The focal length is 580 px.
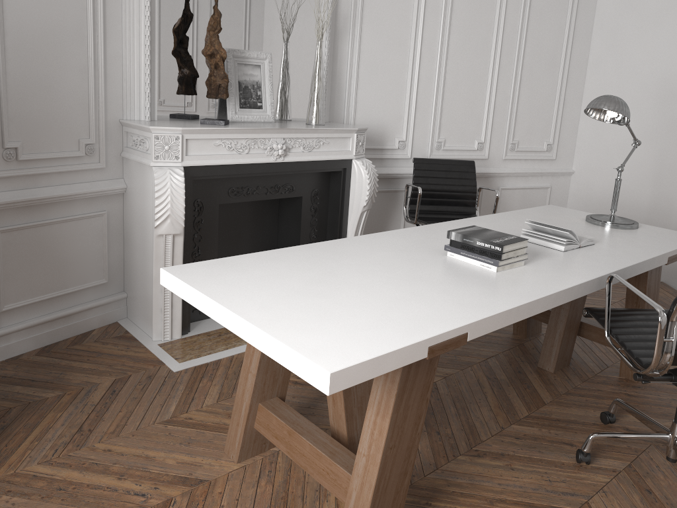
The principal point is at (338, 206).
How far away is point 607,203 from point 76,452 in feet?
14.8

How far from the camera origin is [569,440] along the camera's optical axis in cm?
247

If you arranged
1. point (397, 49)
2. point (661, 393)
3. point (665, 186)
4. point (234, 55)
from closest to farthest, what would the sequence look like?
point (661, 393)
point (234, 55)
point (397, 49)
point (665, 186)

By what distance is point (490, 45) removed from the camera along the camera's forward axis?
463 centimetres

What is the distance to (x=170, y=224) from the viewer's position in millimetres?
2936

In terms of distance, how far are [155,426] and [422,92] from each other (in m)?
3.05

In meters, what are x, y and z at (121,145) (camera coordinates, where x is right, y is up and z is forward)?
(-1.19, 0.34, 3.21)

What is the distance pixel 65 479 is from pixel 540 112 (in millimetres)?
4367

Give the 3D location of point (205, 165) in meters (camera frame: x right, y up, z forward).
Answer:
(-0.70, 0.22, 3.09)

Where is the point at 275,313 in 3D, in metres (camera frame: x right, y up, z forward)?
(-0.18, -0.31, 1.68)

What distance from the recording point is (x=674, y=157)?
4.66 meters

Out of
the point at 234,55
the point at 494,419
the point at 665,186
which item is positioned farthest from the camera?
the point at 665,186

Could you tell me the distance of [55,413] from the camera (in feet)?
7.94

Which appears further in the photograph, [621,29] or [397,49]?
[621,29]

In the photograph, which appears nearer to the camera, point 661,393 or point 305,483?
point 305,483

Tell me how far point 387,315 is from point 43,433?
4.98 feet

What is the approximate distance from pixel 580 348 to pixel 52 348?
9.51 feet

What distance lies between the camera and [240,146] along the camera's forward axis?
324 cm

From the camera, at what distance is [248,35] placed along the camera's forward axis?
355 centimetres

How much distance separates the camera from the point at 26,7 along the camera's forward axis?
2666 millimetres

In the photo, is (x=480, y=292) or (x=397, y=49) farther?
(x=397, y=49)

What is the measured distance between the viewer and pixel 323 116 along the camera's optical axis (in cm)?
377

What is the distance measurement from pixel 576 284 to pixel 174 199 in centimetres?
188
